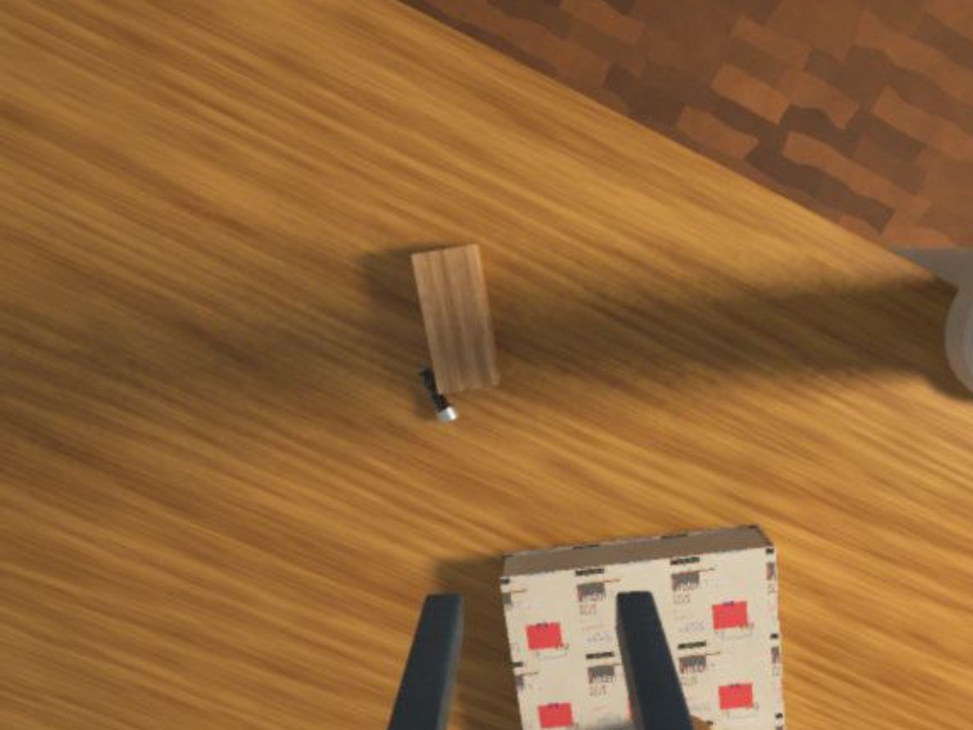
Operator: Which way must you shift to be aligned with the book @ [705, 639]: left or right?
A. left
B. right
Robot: B
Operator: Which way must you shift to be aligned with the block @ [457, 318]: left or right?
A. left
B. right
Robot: A
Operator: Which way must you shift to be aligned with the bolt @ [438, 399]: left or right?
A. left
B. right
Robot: A
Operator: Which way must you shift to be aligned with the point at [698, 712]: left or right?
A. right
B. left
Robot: A
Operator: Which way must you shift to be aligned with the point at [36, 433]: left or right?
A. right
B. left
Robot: B
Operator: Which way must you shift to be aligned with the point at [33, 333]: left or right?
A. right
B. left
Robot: B
